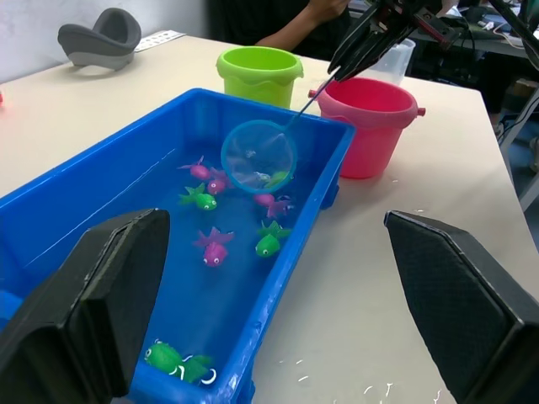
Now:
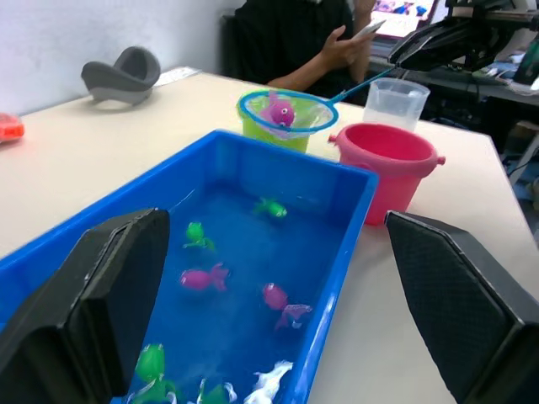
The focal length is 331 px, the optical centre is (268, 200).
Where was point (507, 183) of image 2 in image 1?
[493, 134]
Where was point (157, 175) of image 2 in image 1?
[133, 132]
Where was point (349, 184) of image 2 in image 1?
[327, 137]
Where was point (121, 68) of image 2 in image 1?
[100, 32]
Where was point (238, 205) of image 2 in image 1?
[220, 163]
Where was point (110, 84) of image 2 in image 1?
[89, 48]
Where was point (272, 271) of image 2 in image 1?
[250, 223]
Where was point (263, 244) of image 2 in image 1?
[242, 199]
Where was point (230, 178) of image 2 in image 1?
[211, 137]
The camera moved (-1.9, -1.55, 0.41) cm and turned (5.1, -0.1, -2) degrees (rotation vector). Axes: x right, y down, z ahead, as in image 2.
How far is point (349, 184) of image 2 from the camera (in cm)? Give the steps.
In image 1: (327, 137)
Lens distortion: small
Corrected for the turn = (327, 137) rotated by (-5.1, 0.1, 2) degrees = (328, 169)
Disparity in x = 328 − 349 = -21 px
Pixels from centre = 328 − 268 = 60 px
Depth = (focal length × move right − pixels from centre × move ahead) / disparity = (331 × (-1.9) − 60 × 0.41) / (-21) = (-628.9 − 24.6) / (-21) = -653.5 / (-21) = 31.1 cm
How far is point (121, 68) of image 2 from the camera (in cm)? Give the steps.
In image 1: (100, 32)
Lens distortion: small
Corrected for the turn = (100, 32) rotated by (-5.1, 0.1, 2) degrees = (113, 62)
Disparity in x = 113 − 121 = -8 px, too small to triangulate
Depth by eye ≈ 65.6 cm
